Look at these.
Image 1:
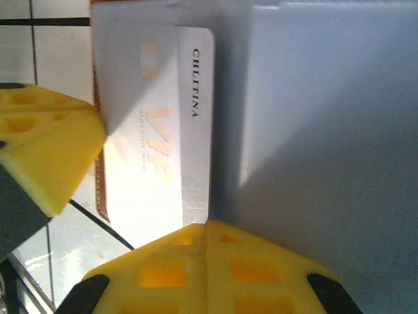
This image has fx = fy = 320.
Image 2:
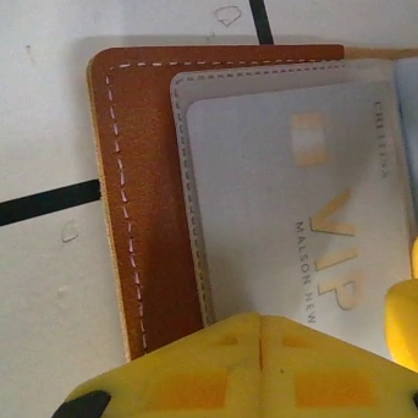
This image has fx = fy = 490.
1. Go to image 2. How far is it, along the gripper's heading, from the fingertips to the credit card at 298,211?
18 mm
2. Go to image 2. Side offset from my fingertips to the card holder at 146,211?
left by 20 mm
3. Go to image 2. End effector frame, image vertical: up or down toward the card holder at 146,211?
up
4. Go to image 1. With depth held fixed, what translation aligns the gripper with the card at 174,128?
left by 10 mm, then up by 24 mm
